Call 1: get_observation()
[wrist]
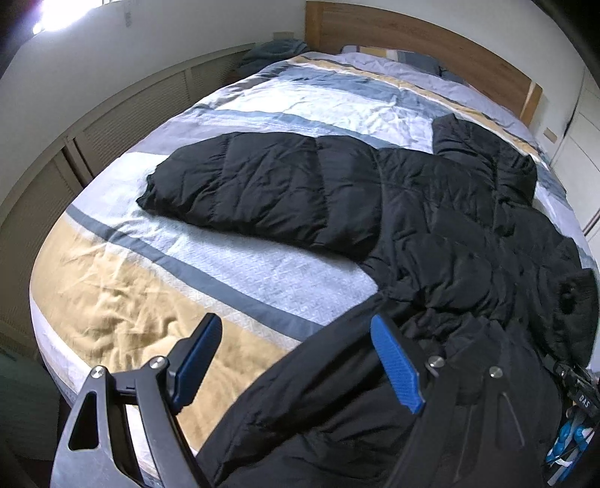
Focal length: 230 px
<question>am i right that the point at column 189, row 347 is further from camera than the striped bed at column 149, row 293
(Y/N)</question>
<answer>N</answer>
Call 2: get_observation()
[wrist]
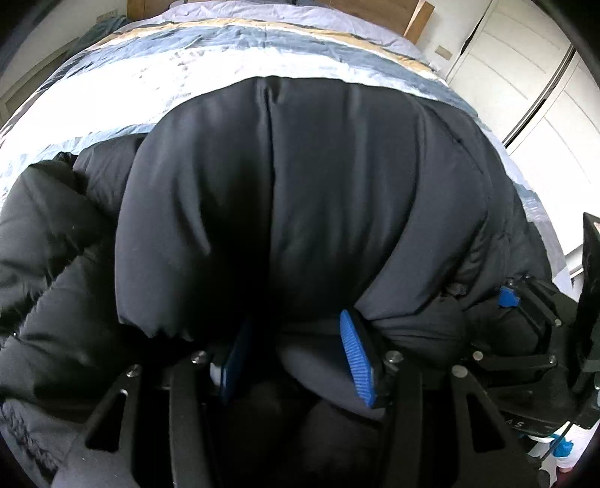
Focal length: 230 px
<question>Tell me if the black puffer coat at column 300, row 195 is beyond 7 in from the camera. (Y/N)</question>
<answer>N</answer>
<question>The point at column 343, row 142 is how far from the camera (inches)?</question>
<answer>3.2 in</answer>
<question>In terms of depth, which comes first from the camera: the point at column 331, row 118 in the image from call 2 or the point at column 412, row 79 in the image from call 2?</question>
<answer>the point at column 331, row 118 in the image from call 2</answer>
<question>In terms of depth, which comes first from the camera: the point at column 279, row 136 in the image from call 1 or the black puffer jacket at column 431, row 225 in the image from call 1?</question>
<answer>the black puffer jacket at column 431, row 225 in the image from call 1</answer>
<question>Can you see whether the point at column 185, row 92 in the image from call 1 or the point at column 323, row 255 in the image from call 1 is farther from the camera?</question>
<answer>the point at column 185, row 92 in the image from call 1</answer>
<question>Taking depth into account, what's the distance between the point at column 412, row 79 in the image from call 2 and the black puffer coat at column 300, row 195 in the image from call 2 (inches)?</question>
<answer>30.7 in</answer>
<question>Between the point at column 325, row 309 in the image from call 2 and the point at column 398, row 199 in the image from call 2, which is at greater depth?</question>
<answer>the point at column 325, row 309 in the image from call 2</answer>
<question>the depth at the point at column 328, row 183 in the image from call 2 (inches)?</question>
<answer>3.3 in</answer>
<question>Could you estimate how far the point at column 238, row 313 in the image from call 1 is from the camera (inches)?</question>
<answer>9.1 in</answer>
